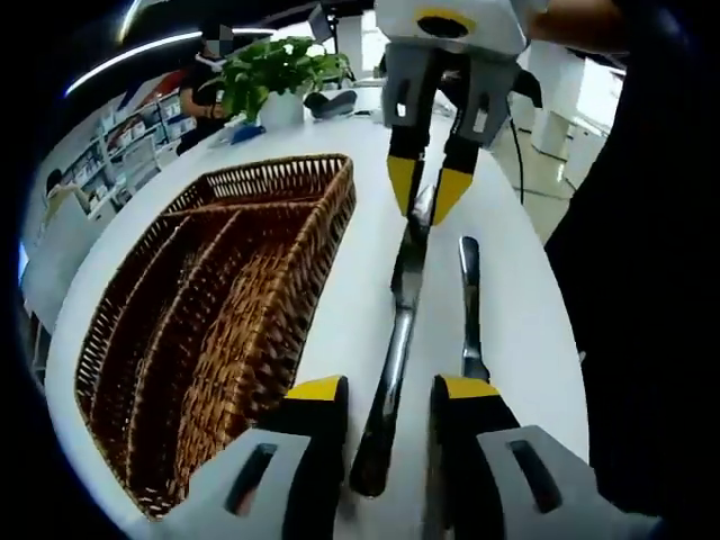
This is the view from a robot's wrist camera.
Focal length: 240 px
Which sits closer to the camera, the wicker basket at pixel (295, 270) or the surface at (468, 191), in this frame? The closer one is the wicker basket at pixel (295, 270).
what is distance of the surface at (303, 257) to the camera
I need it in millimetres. Its depth is about 143 mm.
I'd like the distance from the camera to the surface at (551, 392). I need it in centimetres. About 11.4 cm.
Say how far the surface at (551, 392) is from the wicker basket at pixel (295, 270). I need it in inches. 7.3 in
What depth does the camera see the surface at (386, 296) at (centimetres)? It's about 17.1 cm away.
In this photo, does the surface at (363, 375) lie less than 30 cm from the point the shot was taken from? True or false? true
